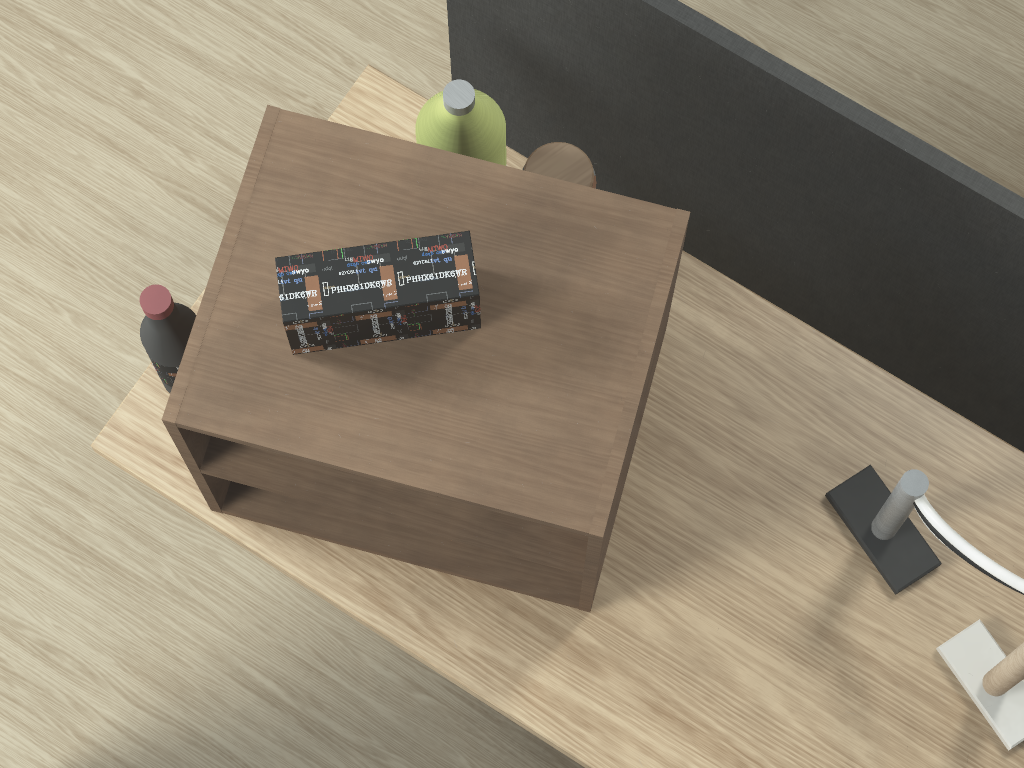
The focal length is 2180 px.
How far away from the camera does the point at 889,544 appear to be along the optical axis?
220.5 cm

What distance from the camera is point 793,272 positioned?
2.648 metres

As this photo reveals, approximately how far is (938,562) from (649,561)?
29.2 centimetres

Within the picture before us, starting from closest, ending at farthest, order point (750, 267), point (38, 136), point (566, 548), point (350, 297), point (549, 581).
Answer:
1. point (350, 297)
2. point (566, 548)
3. point (549, 581)
4. point (750, 267)
5. point (38, 136)

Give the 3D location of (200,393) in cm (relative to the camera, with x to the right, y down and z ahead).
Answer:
(-27.6, 0.8, 192.6)

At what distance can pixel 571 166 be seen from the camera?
2223 mm

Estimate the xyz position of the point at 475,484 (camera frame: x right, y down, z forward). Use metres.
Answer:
(-0.032, 0.088, 1.901)

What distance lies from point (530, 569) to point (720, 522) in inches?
7.95

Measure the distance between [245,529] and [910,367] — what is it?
912 millimetres

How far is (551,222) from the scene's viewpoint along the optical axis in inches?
77.71

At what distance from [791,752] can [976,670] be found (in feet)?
0.663

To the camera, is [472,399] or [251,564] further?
[251,564]

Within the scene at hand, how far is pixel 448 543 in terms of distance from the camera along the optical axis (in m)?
2.208

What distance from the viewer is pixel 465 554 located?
7.234ft

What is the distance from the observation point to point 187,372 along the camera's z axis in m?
1.931

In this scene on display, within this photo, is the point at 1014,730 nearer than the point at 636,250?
No

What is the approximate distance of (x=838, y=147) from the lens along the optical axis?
2286 mm
